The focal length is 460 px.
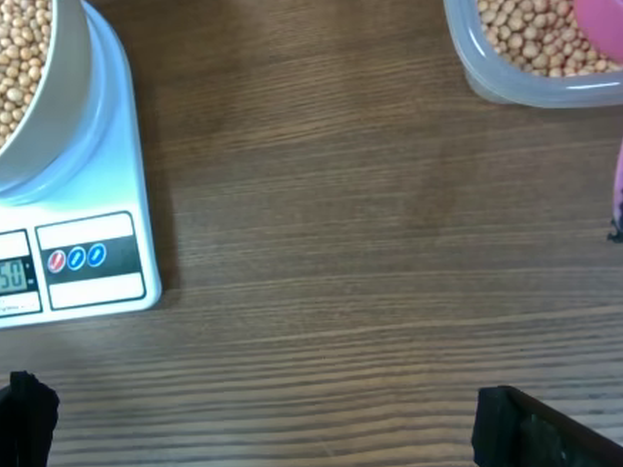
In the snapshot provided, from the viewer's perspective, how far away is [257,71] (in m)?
0.29

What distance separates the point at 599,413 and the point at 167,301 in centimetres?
25.9

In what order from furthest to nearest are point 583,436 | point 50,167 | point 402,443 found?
point 402,443 → point 50,167 → point 583,436

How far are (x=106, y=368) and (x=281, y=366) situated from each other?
118 mm

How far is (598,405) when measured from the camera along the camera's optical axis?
27.1cm

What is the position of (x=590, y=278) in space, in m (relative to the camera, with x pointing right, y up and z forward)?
(0.155, -0.025, 0.273)

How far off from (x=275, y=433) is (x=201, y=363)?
63 millimetres

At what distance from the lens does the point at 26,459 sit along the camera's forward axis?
0.08 meters

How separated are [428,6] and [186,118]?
0.534 feet

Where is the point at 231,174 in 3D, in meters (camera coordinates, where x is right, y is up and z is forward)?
(-0.051, 0.037, 0.291)

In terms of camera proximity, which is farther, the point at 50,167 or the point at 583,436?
the point at 50,167

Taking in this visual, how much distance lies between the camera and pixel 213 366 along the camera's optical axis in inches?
11.38

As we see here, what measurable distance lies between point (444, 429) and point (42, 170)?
27.5 centimetres

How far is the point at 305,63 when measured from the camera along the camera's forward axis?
0.29 meters

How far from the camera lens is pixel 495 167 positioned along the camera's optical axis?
0.913ft

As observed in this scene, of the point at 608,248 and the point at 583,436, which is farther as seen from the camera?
the point at 608,248

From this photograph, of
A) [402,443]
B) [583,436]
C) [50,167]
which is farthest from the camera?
[402,443]

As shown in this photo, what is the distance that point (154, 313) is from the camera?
29.3cm

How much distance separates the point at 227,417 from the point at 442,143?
0.703 ft

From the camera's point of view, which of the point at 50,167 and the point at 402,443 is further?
the point at 402,443

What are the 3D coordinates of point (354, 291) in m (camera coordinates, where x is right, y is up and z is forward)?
(0.025, -0.035, 0.283)

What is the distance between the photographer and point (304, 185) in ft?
0.94

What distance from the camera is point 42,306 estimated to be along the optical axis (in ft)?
0.92
